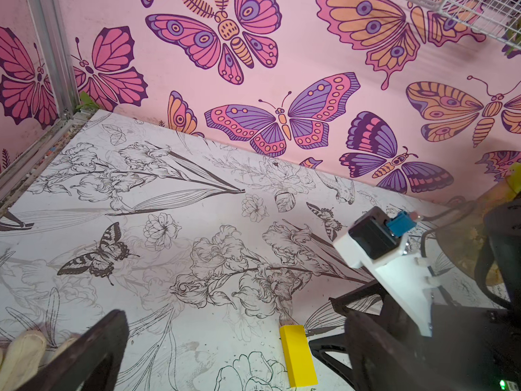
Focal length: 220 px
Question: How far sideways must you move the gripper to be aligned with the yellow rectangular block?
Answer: 77 millimeters to the right to line up with the yellow rectangular block.

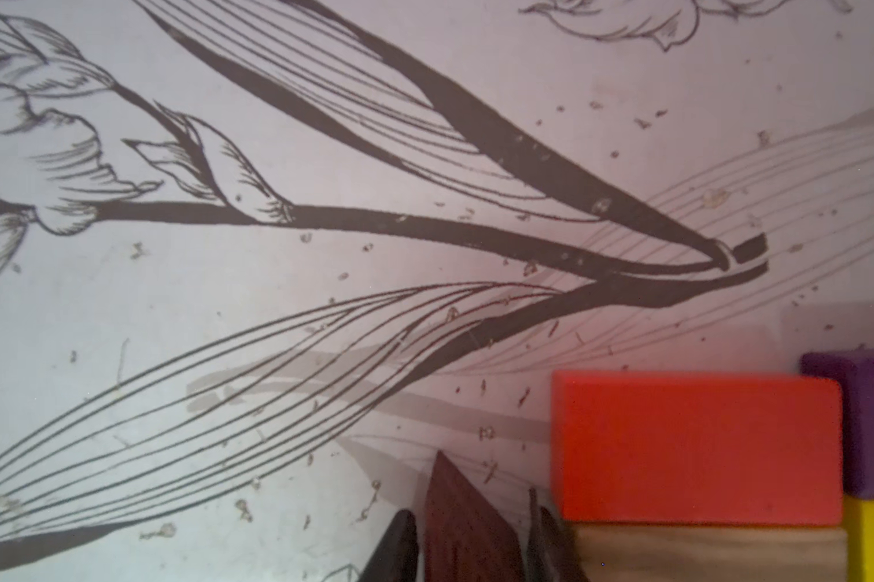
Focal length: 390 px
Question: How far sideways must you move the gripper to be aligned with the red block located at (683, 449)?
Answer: 46 millimeters to the right to line up with the red block located at (683, 449).

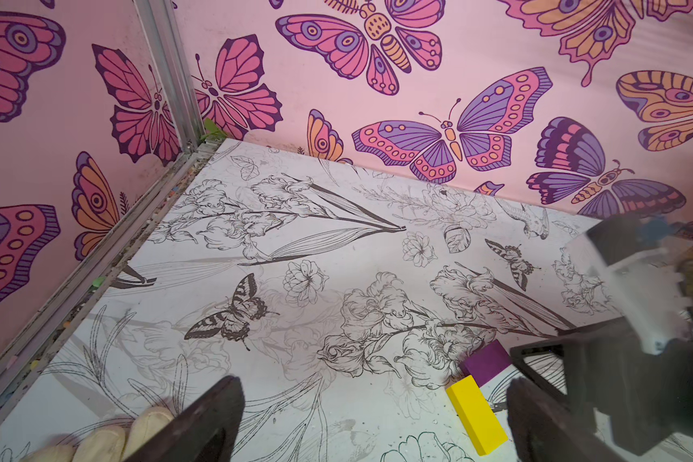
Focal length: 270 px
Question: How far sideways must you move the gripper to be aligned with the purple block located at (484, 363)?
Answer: 124 millimeters to the right to line up with the purple block located at (484, 363).

